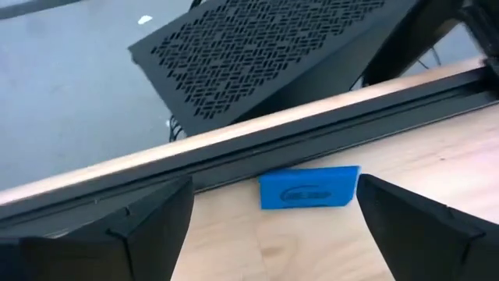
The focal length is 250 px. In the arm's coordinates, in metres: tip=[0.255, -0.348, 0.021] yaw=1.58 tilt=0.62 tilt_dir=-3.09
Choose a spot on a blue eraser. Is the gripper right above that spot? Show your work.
Blue eraser: pixel (310, 187)
Spot straight below the gripper: (273, 186)
Error right in the image ≈ 0.019 m
Error up in the image ≈ 0.000 m
Image right, in the arm's axes = (cos(yaw), sin(yaw)) = (cos(1.58), sin(1.58)) = (-0.009, 1.000)
Image up, in the arm's axes = (-sin(yaw), cos(yaw)) = (-1.000, -0.009)
Move = error right × image right + error up × image up = 0.019 × (-0.009, 1.000) + 0.000 × (-1.000, -0.009) = (0.000, 0.019) m
New position = tip + move = (0.255, -0.348) + (0.000, 0.019) = (0.255, -0.329) m
Length of the move = √(0.000² + 0.019²) = 0.019 m
Lined up (within 0.02 m)? 0.019 < 0.02, so yes
